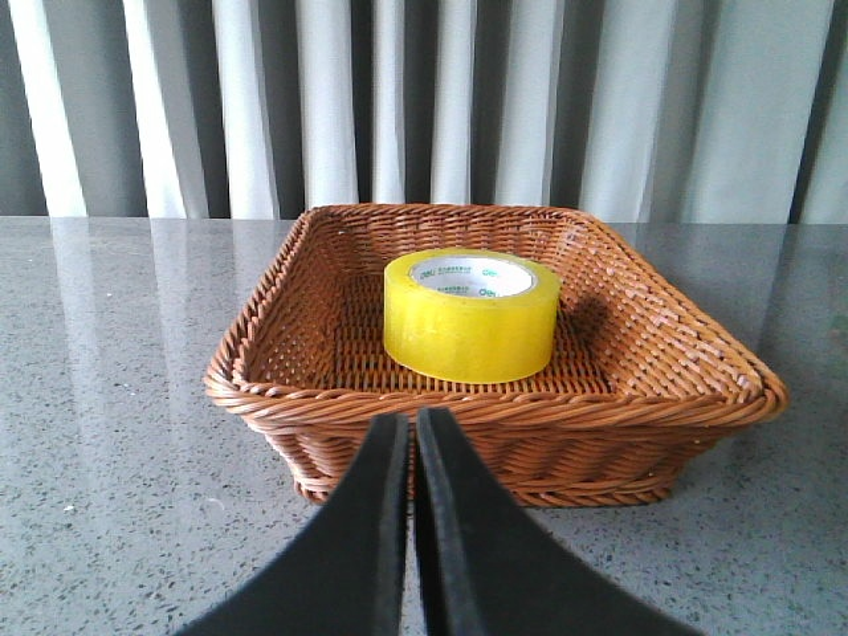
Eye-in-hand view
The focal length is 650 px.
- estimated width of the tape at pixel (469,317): 0.10 m.
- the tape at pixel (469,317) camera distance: 0.36 m.
